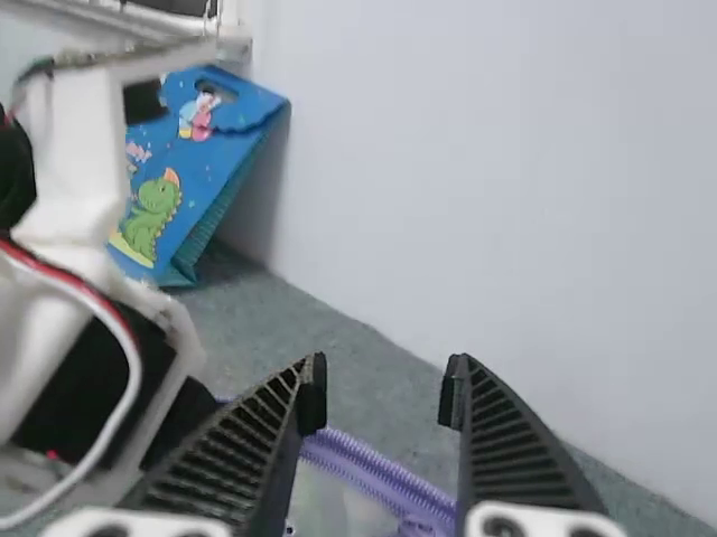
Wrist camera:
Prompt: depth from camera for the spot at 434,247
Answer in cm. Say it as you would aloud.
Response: Fifty-three centimetres.

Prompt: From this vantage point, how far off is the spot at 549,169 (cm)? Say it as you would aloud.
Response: Forty-four centimetres.

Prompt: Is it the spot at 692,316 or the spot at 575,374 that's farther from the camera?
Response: The spot at 575,374.

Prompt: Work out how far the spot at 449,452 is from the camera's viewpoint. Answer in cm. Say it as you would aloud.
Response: Forty-five centimetres.

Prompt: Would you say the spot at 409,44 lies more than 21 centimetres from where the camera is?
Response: Yes.

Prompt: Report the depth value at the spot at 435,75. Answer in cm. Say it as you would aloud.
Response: Forty-eight centimetres.

